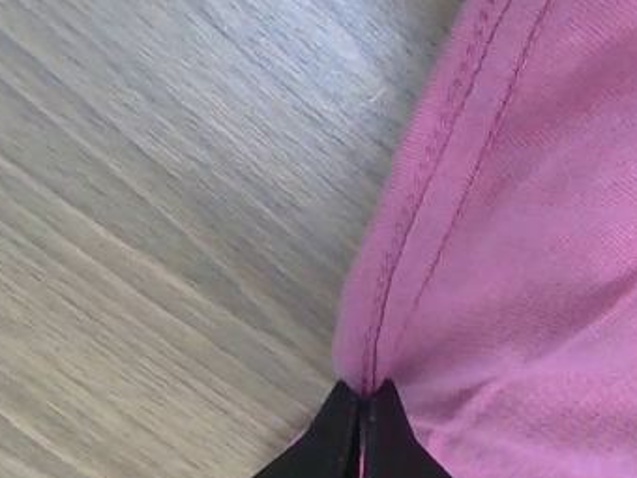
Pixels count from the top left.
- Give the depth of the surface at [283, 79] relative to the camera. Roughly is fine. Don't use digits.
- Thirteen centimetres
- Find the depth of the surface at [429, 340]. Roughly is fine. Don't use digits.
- Fourteen centimetres
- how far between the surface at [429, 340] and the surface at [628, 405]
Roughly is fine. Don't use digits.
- Four centimetres
